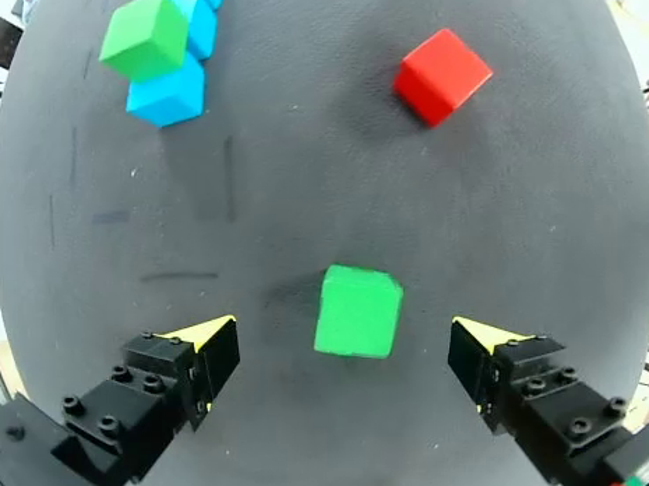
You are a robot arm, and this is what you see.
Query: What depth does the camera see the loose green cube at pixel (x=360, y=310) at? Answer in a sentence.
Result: Relative to the camera, the loose green cube at pixel (x=360, y=310) sits at a depth of 4.3 in.
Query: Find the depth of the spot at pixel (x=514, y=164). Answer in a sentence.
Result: The range from the camera to the spot at pixel (x=514, y=164) is 5.0 in.
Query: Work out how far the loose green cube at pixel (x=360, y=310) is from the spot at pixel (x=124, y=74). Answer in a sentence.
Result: The real-world distance between the loose green cube at pixel (x=360, y=310) and the spot at pixel (x=124, y=74) is approximately 5.8 in.
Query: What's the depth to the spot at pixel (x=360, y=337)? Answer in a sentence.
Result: In this image, the depth of the spot at pixel (x=360, y=337) is roughly 4.3 in.
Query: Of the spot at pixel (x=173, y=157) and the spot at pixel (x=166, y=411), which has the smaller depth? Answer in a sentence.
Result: The spot at pixel (x=173, y=157) and the spot at pixel (x=166, y=411) differ in depth, and the closer of them is the spot at pixel (x=166, y=411).
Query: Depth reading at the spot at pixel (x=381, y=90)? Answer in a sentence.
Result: The camera is separated from the spot at pixel (x=381, y=90) by 5.1 in.
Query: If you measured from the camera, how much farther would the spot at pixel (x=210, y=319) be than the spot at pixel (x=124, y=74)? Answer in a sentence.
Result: With the spot at pixel (x=124, y=74) set to zero depth, the spot at pixel (x=210, y=319) sits at 2.0 in.
